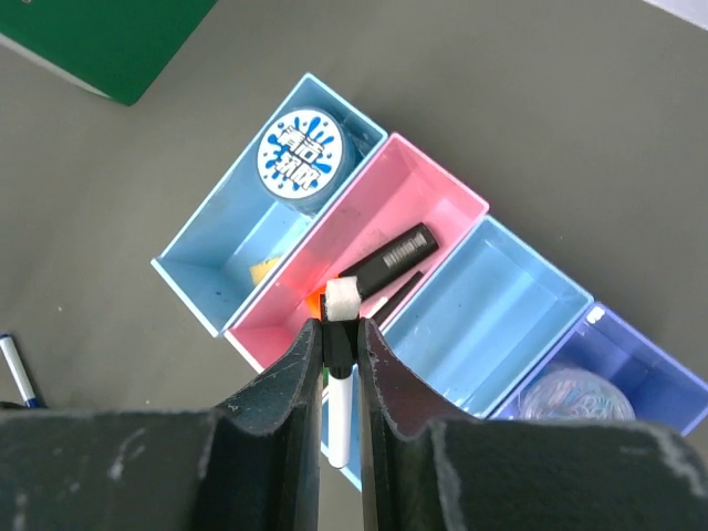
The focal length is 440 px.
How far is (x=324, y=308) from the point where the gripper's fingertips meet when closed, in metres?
0.012

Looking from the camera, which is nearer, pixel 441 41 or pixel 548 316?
pixel 548 316

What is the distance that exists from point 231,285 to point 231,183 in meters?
0.091

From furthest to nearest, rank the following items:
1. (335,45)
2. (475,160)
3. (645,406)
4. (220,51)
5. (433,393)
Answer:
(220,51) > (335,45) > (475,160) > (645,406) > (433,393)

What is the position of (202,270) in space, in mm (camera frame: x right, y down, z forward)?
(-116, 1, 334)

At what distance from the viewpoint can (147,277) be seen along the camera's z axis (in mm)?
385

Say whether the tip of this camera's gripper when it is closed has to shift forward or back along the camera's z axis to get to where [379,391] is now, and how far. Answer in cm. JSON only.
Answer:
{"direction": "back", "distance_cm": 6.3}

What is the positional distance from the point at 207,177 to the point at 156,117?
82 millimetres

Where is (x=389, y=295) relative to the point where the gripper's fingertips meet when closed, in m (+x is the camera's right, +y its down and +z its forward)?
(0.030, 0.000, 0.171)

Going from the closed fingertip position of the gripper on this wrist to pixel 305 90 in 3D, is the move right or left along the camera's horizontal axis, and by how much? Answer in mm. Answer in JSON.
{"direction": "left", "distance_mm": 28}

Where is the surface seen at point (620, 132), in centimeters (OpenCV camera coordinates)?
(18.3, -9.4, 29.5)

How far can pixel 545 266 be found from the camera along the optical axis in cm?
23.8

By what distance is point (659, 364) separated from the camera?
0.237 m

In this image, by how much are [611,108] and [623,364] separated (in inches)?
6.87

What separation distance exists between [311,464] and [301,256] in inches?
8.14

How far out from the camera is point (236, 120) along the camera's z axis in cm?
37.3

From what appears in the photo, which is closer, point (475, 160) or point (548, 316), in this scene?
point (548, 316)

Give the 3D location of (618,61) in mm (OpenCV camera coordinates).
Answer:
(185, -145, 299)

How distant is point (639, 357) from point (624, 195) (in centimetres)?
10.9

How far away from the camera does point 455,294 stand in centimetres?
31.2

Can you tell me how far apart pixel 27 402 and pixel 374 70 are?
1.416 feet

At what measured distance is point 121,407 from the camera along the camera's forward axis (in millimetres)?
382

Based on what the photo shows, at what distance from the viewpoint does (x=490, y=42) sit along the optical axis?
32.2cm

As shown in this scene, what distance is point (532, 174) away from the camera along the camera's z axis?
30.8cm

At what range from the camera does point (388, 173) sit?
0.295 m

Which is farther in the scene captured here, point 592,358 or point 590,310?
point 592,358

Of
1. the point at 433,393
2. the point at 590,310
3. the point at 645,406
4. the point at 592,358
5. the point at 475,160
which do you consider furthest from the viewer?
the point at 475,160
